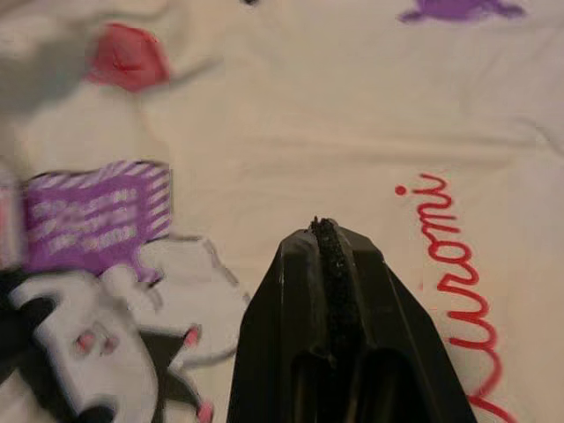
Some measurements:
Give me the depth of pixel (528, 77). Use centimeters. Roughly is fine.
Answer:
Approximately 27 cm
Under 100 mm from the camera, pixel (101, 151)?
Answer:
Nope
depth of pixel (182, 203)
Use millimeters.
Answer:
Approximately 243 mm
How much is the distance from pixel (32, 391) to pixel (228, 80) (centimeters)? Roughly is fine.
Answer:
Approximately 25 cm
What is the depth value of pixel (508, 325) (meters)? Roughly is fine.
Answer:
Approximately 0.18 m
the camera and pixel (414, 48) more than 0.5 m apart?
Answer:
Nope
